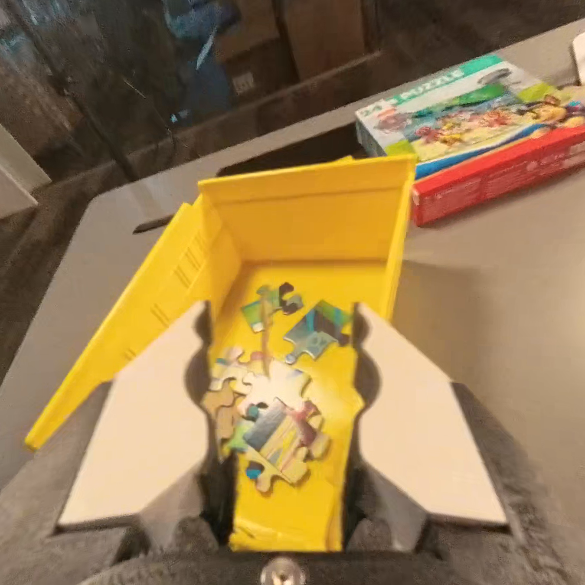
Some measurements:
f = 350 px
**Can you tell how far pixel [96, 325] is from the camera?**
Approximately 44.3 centimetres.

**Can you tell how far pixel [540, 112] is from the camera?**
Approximately 38.7 centimetres.

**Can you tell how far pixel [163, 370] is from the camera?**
Approximately 9.3 centimetres.

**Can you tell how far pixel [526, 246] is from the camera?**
Approximately 32.9 centimetres.

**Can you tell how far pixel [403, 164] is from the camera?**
Approximately 29.8 centimetres.

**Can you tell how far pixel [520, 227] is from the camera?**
Approximately 34.6 centimetres.

